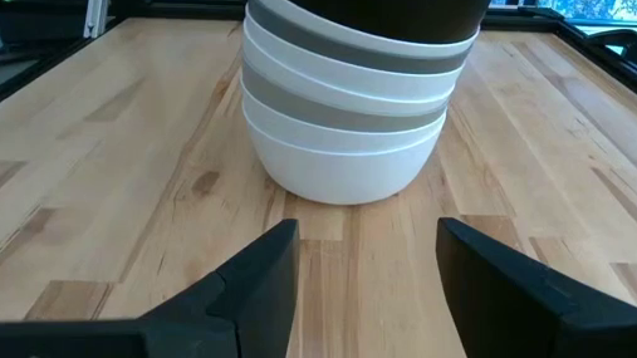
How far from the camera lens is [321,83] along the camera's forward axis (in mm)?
233

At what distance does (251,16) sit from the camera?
256 millimetres

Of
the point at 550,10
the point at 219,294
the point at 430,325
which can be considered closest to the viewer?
the point at 219,294

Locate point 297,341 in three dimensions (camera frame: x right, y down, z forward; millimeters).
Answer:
(-11, 88, 223)

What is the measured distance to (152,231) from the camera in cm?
28.8

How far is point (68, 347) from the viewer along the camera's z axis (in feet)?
0.119

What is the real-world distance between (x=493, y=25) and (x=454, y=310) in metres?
0.727

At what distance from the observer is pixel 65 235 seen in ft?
0.931

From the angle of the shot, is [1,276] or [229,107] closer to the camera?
[1,276]

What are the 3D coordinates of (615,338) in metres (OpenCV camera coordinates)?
(0.035, 0.019, 0.047)

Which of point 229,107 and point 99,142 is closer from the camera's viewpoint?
point 99,142

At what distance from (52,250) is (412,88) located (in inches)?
9.94

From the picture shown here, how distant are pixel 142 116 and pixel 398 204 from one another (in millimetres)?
278

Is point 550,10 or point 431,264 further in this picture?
point 550,10

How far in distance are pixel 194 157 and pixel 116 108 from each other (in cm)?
13.7

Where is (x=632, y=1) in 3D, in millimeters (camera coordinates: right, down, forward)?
(2701, -1523, 3307)

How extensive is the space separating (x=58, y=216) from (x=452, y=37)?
0.960 ft

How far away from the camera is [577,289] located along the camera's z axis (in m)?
0.065

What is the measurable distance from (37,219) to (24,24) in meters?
0.647

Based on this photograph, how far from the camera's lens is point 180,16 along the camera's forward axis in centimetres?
70.2

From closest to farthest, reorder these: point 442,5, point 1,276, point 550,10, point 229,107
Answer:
point 442,5 < point 1,276 < point 229,107 < point 550,10

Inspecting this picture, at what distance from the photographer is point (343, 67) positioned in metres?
0.225

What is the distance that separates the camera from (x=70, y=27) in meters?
0.718
